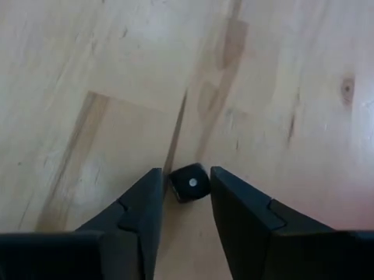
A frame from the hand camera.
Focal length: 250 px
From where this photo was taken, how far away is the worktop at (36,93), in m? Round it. The distance from the camera to the worktop at (36,93) is 0.11 meters.
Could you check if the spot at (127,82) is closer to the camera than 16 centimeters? Yes
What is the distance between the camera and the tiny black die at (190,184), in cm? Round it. The distance between the lens and the tiny black die at (190,184) is 10 centimeters.
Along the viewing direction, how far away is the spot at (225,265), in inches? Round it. Looking through the camera, the spot at (225,265) is about 4 inches away.
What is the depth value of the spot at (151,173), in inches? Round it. The spot at (151,173) lies at roughly 4 inches from the camera.
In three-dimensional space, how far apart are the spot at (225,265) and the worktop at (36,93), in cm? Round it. Between the spot at (225,265) and the worktop at (36,93), the distance is 11 centimeters.
